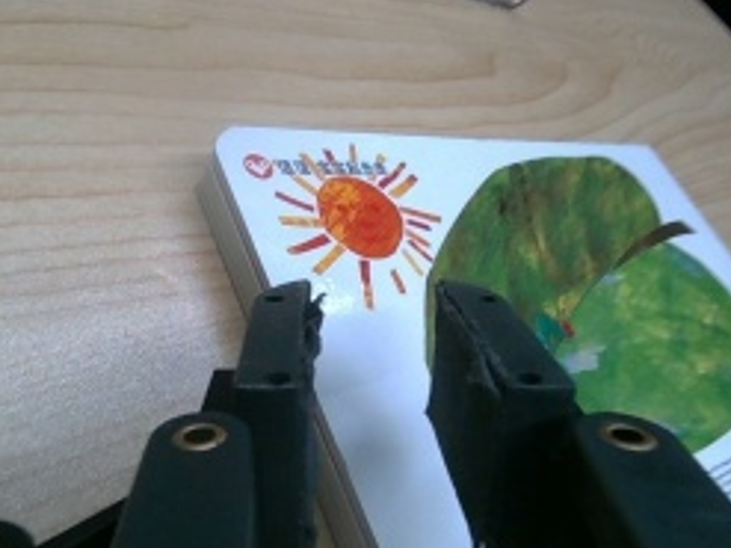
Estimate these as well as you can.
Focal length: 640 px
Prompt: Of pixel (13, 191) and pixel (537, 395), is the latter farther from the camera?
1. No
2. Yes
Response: 1

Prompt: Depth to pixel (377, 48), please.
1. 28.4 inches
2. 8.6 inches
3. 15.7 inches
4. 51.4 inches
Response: 2

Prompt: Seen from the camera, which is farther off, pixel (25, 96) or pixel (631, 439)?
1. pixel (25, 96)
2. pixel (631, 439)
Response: 1

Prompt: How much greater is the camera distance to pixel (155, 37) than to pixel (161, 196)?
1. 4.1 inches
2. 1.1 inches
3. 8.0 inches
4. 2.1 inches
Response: 2

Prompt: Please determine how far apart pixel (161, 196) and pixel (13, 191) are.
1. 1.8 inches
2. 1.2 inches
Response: 2

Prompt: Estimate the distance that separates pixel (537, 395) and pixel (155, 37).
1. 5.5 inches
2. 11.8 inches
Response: 1

